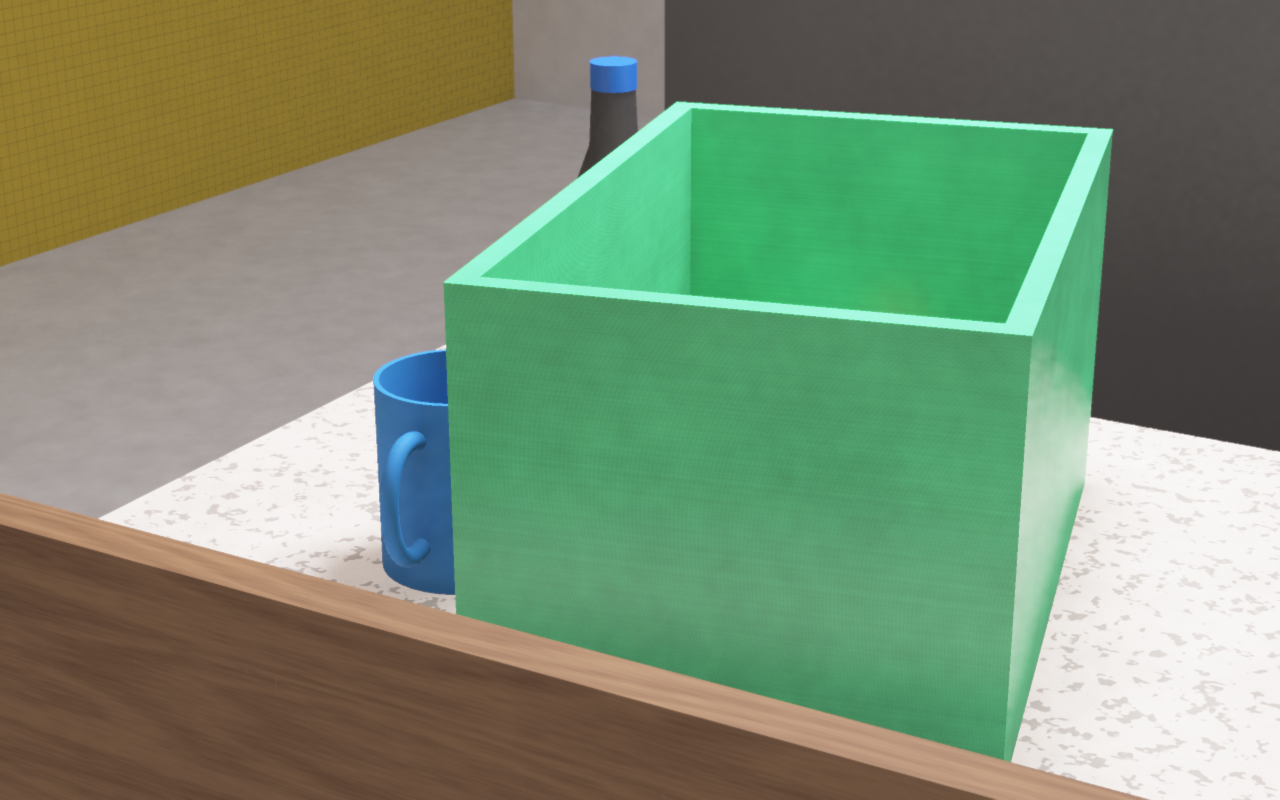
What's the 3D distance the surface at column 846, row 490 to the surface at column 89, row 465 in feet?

7.7

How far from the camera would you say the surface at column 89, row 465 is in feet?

10.1

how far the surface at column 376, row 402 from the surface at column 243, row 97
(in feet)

11.5

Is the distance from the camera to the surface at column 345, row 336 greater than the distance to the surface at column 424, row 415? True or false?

True

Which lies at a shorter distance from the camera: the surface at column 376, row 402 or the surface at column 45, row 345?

surface at column 376, row 402

